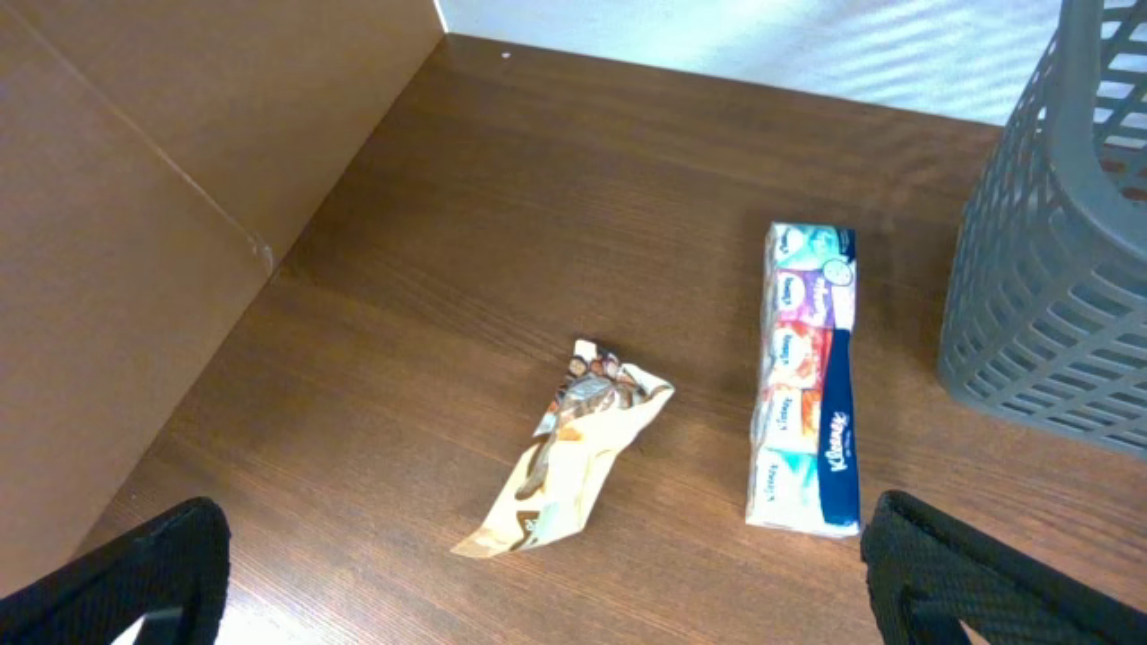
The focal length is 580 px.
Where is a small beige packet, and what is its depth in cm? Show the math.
Position in the image: (612, 396)
Edge pixels: (515, 549), (626, 365)
Apparent size = sqrt((626 - 515)**2 + (549 - 365)**2) = 215 px
Actual size ~ 17.5 cm
Distance from the camera = focal length * actual size / apparent size = 580 * 17.5 / 215 = 47.2 cm
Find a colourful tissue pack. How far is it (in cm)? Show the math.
Position in the image: (802, 473)
Edge pixels: (760, 377), (849, 382)
Apparent size = sqrt((849 - 760)**2 + (382 - 377)**2) = 89 px
Actual size ~ 6.7 cm
Distance from the camera = focal length * actual size / apparent size = 580 * 6.7 / 89 = 43.7 cm
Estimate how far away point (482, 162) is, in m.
0.700
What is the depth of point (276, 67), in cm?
59.0
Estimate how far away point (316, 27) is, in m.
0.620
